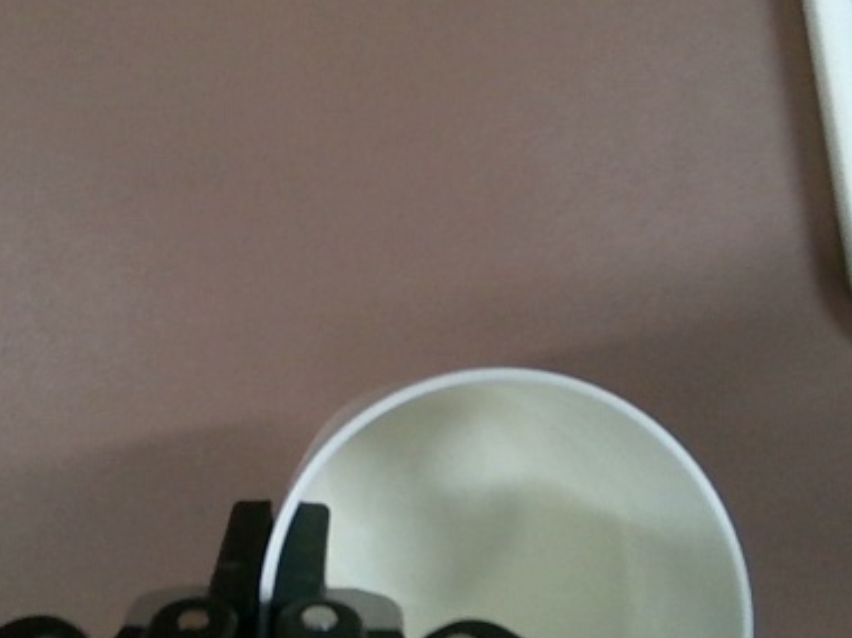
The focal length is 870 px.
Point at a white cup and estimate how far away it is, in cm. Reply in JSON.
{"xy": [510, 495], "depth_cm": 20.2}
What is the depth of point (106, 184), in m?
0.302
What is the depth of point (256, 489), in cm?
29.7
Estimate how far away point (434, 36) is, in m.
0.309
